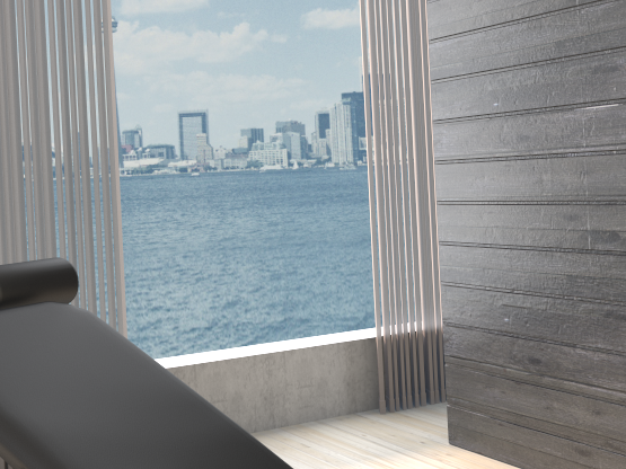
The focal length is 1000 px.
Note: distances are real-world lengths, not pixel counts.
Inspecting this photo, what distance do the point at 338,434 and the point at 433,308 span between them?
630 millimetres

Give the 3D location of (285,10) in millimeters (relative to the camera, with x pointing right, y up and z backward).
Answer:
(-875, 7235, -31961)

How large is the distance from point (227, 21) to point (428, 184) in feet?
96.0

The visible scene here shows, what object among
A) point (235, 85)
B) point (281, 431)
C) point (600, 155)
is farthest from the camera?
point (235, 85)

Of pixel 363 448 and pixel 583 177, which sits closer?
pixel 583 177

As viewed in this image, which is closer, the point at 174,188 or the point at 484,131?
the point at 484,131

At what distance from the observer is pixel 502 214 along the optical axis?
2.86 m

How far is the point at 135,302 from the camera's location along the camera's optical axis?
3255 cm

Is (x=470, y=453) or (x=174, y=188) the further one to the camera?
(x=174, y=188)

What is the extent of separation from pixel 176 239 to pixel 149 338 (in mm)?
3327

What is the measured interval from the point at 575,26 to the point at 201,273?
30299mm

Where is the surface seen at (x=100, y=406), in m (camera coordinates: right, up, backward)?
(-0.29, -0.23, -1.37)

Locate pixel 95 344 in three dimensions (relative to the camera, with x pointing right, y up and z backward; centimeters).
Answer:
(-32, -16, -151)

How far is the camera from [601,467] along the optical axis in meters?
2.61

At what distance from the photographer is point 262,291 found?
32501mm

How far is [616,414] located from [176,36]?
101 feet

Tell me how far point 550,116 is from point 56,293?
1.53 metres

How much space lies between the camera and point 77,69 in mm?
3019

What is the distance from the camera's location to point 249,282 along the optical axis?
3249cm

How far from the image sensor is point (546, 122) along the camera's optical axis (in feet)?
8.79

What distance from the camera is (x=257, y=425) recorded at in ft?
11.3

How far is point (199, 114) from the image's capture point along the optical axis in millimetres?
32182

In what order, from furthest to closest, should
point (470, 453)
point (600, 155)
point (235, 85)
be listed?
point (235, 85)
point (470, 453)
point (600, 155)
